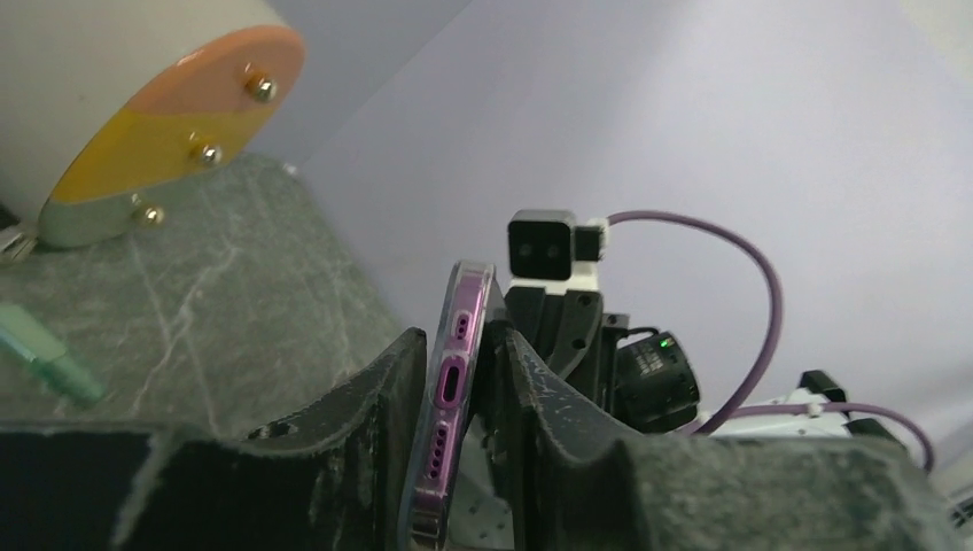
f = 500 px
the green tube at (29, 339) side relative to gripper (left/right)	Left
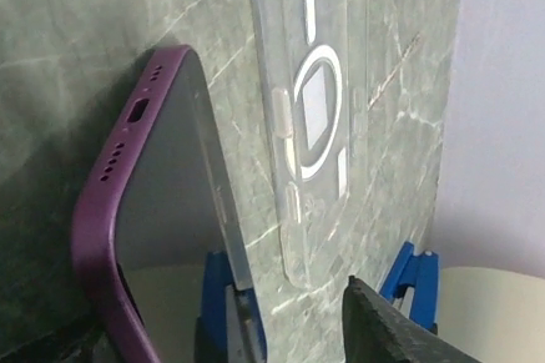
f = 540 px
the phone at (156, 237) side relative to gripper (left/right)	Left
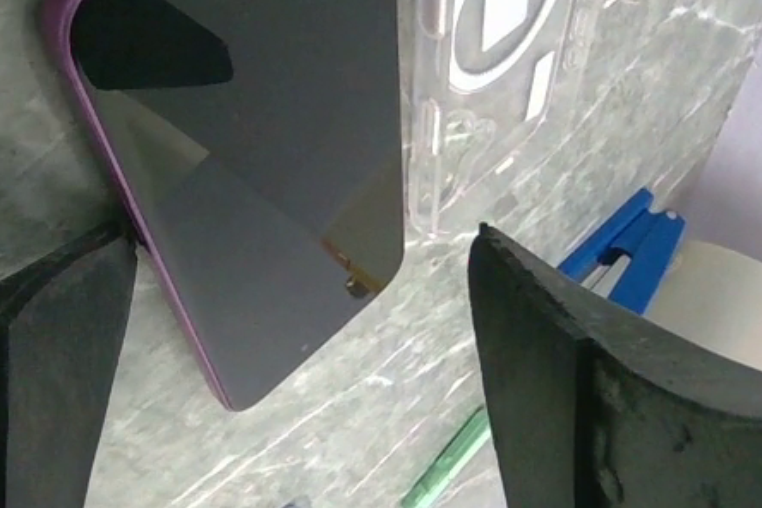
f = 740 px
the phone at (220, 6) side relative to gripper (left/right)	Left
